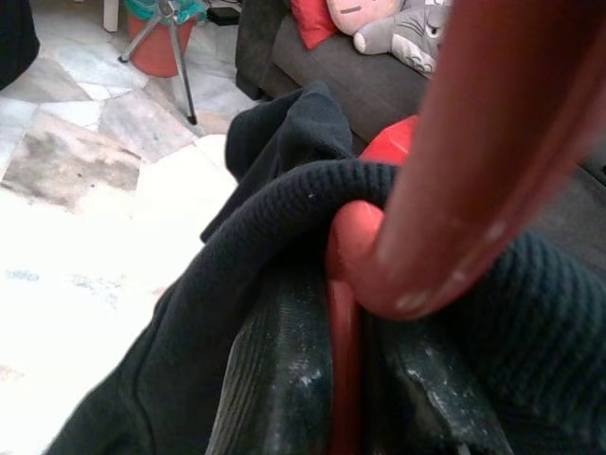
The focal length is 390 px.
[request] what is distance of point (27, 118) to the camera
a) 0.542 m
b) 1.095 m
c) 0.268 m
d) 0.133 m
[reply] b
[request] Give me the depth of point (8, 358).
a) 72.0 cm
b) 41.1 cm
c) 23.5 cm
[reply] a
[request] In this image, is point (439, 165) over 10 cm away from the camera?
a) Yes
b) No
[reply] b
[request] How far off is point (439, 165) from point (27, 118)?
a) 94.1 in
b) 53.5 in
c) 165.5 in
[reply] b
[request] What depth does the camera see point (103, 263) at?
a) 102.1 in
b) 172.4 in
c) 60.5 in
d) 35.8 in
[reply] d
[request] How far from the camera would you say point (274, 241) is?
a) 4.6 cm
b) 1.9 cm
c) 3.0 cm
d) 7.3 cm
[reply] d
